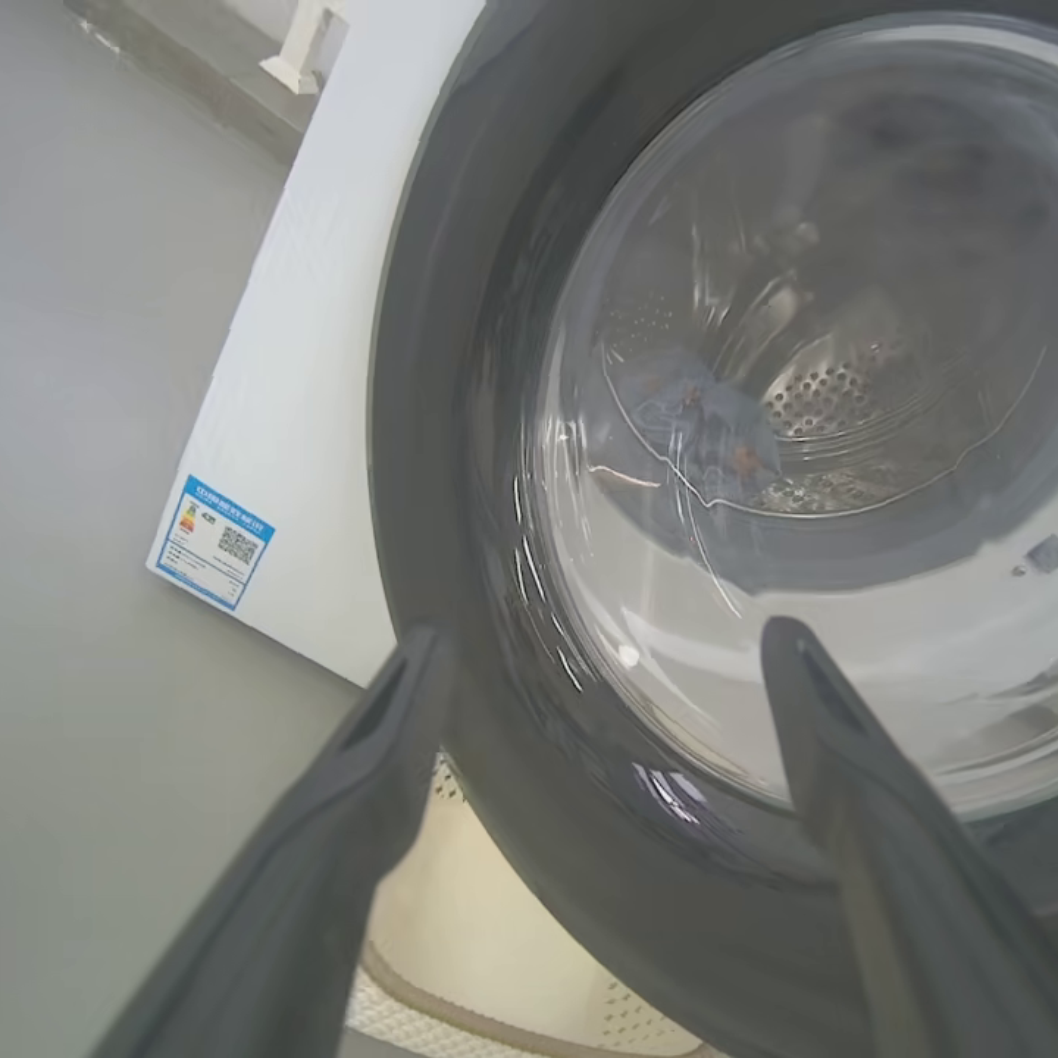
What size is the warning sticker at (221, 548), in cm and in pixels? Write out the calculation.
Real size ≈ 6.8 cm
Edges: (170, 520), (255, 567)
Size in the image = √((255 − 170)² + (567 − 520)²) = 97 px
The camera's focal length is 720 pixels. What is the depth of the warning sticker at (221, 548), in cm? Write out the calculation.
Distance = focal length × real size / size in the image = 720 × 6.8 / 97 = 50.5 cm
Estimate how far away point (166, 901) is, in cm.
42.2
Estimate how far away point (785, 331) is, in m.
0.417
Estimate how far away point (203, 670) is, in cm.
53.4
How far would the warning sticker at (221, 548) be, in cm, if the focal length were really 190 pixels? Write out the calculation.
Distance = focal length × real size / size in the image = 190 × 6.8 / 97 = 13.3 cm
